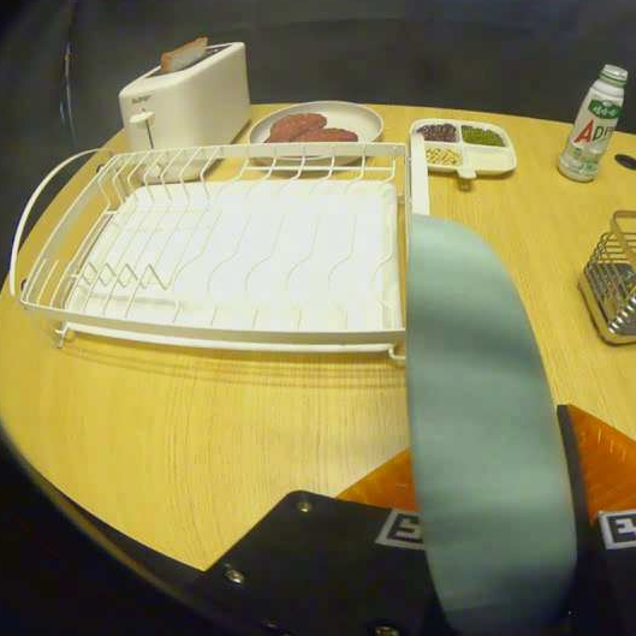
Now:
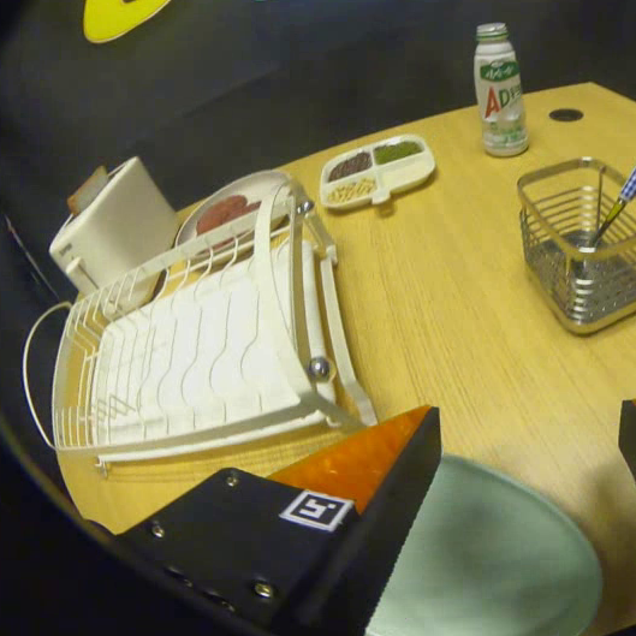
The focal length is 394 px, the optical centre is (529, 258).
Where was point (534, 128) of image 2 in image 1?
[603, 164]
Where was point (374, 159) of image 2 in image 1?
[460, 135]
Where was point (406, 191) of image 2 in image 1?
[486, 176]
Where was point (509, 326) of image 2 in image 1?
[553, 319]
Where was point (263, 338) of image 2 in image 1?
[323, 260]
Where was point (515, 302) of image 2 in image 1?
[561, 302]
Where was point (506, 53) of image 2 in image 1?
[618, 97]
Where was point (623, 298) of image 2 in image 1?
out of view
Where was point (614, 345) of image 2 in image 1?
[630, 359]
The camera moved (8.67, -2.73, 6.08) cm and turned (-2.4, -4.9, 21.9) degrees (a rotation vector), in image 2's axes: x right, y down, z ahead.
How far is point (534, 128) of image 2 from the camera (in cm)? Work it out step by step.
Same point in image 1: (603, 164)
Lens distortion: too large to triangulate
Estimated depth ≈ 57.1 cm
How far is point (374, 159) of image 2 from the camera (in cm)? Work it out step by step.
Same point in image 1: (460, 135)
Lens distortion: too large to triangulate
Estimated depth ≈ 51.6 cm
